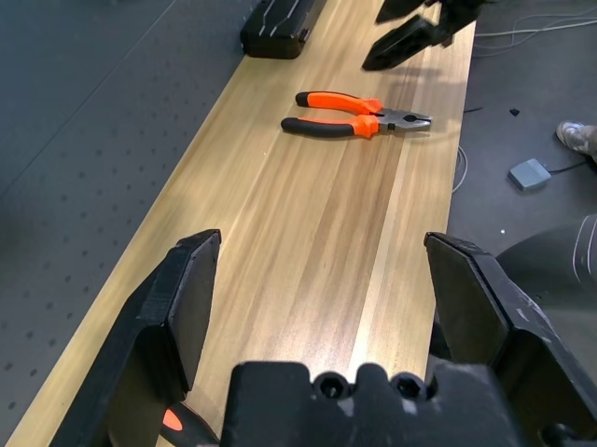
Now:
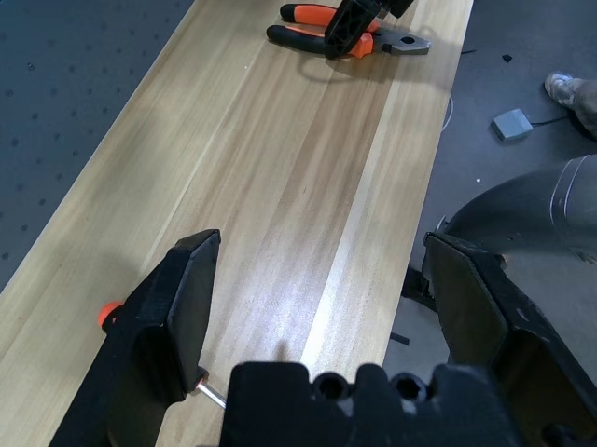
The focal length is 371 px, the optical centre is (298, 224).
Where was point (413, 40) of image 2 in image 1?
[415, 118]
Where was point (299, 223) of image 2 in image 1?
[322, 296]
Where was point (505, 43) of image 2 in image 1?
[510, 99]
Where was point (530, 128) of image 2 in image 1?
[548, 176]
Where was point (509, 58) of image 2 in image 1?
[517, 112]
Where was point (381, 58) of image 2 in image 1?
[387, 137]
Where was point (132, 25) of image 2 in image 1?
[165, 127]
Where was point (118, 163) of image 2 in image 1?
[153, 248]
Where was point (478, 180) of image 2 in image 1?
[502, 231]
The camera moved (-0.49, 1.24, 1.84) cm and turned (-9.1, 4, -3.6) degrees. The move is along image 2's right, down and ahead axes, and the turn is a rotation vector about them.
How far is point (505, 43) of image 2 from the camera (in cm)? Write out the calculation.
In image 1: (510, 99)
Lens distortion: small
Without the rotation = (510, 99) rotated by (9.1, -4, 3.6) degrees = (499, 49)
Shift in x = 499 - 505 = -6 px, too small to triangulate
Estimated depth ~ 110.4 cm
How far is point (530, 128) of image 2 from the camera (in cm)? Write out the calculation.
In image 1: (548, 176)
Lens distortion: small
Without the rotation = (548, 176) rotated by (9.1, -4, 3.6) degrees = (523, 133)
Shift in x = 523 - 530 = -7 px, too small to triangulate
Estimated depth ~ 94.2 cm
